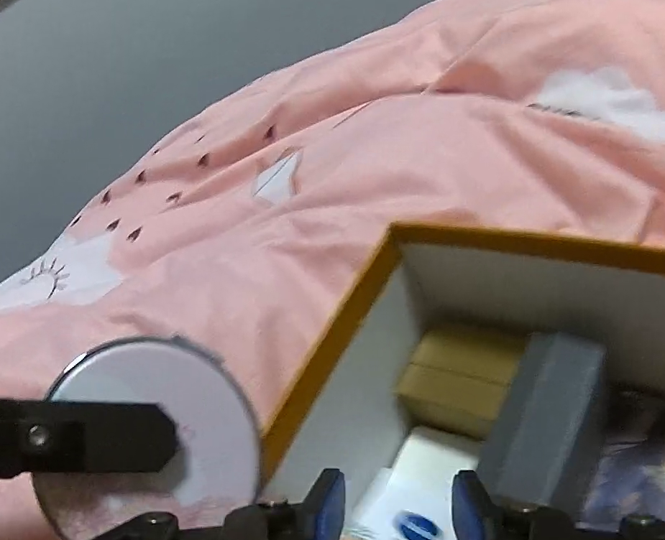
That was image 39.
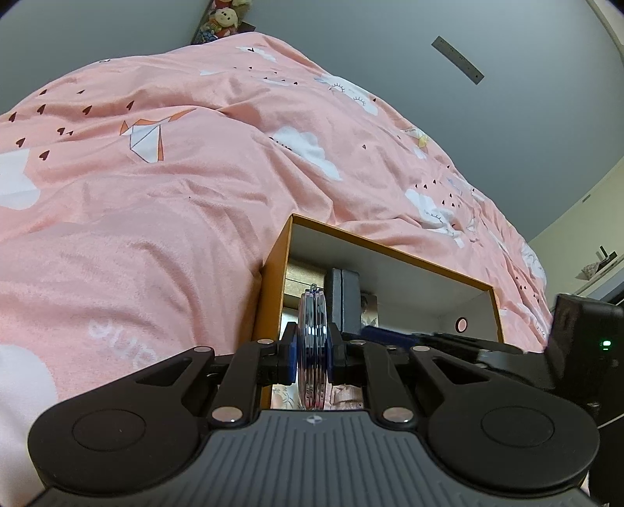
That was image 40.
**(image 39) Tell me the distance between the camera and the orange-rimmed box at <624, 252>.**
Approximately 6.4 inches.

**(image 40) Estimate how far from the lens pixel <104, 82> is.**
Estimated at 11.4 inches.

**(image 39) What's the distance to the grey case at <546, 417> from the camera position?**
7.0 inches, roughly.

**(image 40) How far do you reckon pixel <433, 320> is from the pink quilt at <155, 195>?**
They're about 16.2 inches apart.

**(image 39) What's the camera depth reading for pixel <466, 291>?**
Somewhere near 9.1 inches.

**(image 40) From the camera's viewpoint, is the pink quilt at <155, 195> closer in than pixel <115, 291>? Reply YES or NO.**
NO

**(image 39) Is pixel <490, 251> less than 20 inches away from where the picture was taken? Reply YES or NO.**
YES

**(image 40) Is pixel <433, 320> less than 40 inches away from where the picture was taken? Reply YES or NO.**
YES

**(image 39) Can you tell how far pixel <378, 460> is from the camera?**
Pixel <378, 460> sits about 9.4 inches away.

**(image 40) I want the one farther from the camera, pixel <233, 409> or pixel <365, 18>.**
Looks like pixel <365, 18>.

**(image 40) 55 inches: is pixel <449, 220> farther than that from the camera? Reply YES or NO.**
NO

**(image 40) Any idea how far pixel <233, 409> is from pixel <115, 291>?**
Just about 5.0 inches.

